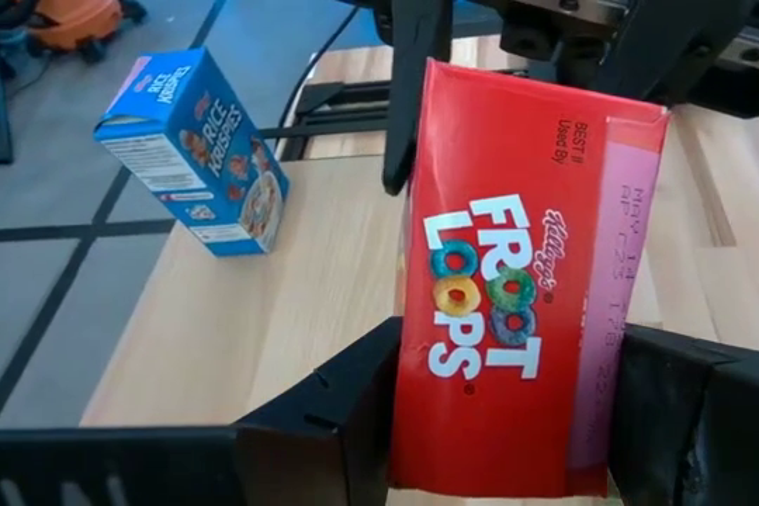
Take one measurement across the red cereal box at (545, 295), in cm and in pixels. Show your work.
Real span ≈ 3.9 cm
Edge pixels: (406, 272), (624, 309)
Apparent span = √((624 - 406)² + (309 - 272)²) = 221 px
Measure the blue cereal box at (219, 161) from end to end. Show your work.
Real span ≈ 12.9 cm
Edge pixels: (130, 74), (279, 221)
Apparent span = √((279 - 130)² + (221 - 74)²) = 209 px
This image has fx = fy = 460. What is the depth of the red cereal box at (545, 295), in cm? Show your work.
Depth = focal length · real span / apparent span = 460 · 3.9 / 221 = 8.1 cm
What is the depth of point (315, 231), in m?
0.338
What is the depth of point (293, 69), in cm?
229.9
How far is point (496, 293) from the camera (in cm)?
7.7
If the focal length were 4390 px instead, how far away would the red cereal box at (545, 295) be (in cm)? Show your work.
Depth = focal length · real span / apparent span = 4390 · 3.9 / 221 = 77.5 cm
